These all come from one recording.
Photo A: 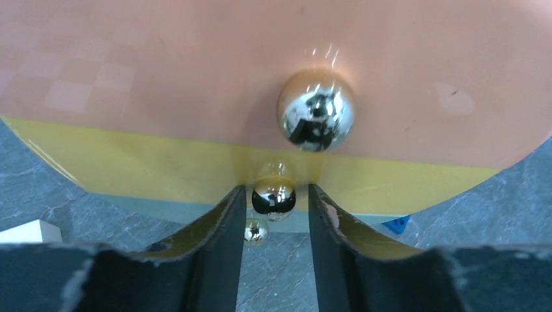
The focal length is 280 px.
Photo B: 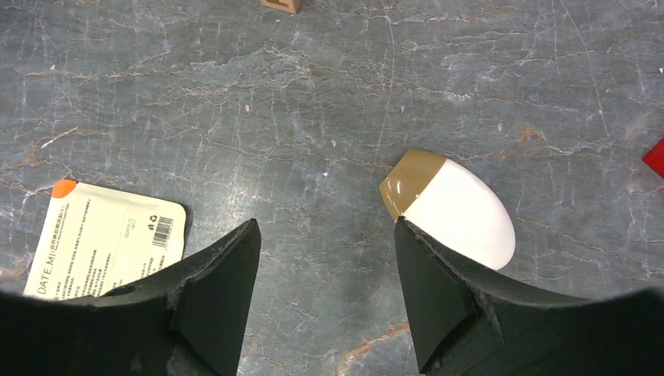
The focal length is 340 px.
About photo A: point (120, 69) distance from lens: 9.1 cm
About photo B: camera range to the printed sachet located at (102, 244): 25.6 cm
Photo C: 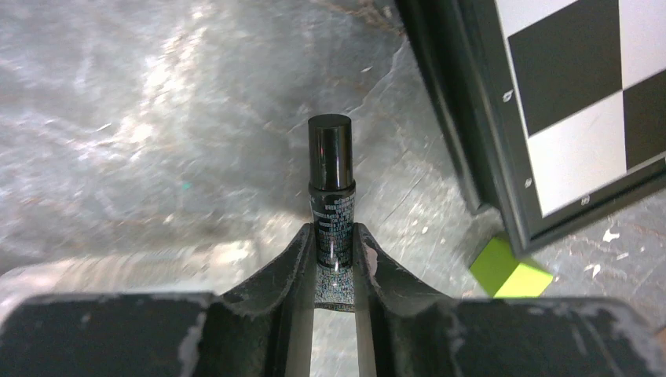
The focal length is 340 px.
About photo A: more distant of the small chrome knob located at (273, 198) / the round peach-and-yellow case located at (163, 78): the small chrome knob
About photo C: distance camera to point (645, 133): 12.3 cm
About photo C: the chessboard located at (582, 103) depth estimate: 11.4 cm
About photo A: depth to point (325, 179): 13.8 cm
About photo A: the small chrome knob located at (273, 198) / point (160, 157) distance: 5.5 cm
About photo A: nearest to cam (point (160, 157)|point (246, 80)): point (246, 80)
